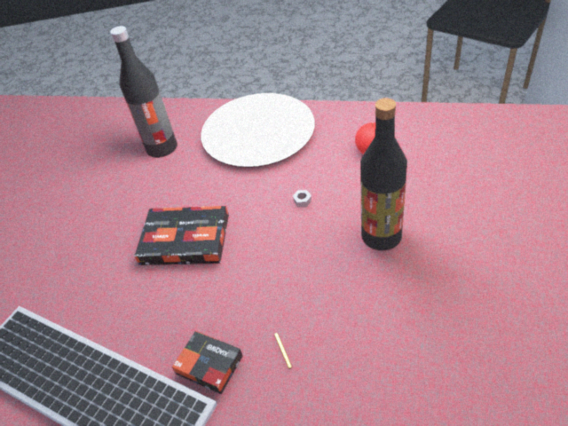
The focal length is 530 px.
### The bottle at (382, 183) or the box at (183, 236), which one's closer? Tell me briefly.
Closer: the bottle

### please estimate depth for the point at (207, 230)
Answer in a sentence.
The point at (207, 230) sits about 101.7 cm away.

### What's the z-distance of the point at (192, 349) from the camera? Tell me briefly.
Approximately 85.0 cm.

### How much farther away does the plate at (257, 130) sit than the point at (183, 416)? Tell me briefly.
Close to 46.3 cm.

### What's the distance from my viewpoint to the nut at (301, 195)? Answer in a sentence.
It's about 108.2 cm away.

